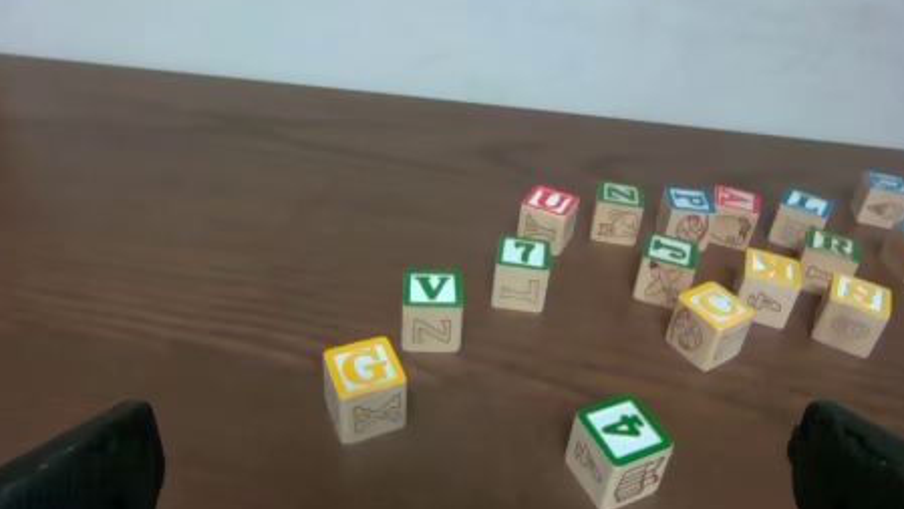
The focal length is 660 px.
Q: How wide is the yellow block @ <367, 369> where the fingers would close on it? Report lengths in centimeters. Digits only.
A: 3.0
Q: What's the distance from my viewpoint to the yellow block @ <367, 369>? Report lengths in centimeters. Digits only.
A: 28.7
